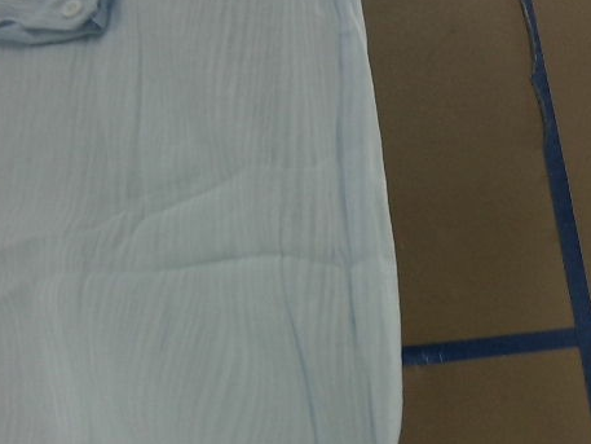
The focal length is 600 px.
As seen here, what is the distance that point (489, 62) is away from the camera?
329mm

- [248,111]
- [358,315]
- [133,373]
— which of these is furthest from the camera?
[248,111]

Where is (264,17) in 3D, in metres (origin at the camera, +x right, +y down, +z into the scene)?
(-0.018, -0.119, 0.346)

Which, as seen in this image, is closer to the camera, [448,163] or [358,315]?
[358,315]

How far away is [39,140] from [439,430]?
268mm

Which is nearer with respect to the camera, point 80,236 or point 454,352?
point 454,352

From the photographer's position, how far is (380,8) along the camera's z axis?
341 mm

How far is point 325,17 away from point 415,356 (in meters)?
0.195

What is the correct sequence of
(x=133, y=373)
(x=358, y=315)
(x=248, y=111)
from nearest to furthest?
(x=358, y=315), (x=133, y=373), (x=248, y=111)

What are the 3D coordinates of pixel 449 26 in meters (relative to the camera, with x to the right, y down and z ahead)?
(0.088, -0.112, 0.335)

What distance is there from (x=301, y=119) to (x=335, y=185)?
4.4 centimetres

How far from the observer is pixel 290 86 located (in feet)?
1.104

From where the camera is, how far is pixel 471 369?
302mm

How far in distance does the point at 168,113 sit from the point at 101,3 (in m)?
0.083

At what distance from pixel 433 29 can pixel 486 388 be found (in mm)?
199

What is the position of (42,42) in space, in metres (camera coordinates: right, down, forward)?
(-0.149, -0.106, 0.359)

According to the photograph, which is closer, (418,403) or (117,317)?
(418,403)

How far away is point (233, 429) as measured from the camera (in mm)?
301

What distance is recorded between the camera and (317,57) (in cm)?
33.7

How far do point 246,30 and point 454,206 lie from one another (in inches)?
6.16

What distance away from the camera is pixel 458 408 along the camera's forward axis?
0.300 m

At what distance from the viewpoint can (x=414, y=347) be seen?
308mm

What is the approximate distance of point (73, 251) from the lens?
13.13 inches
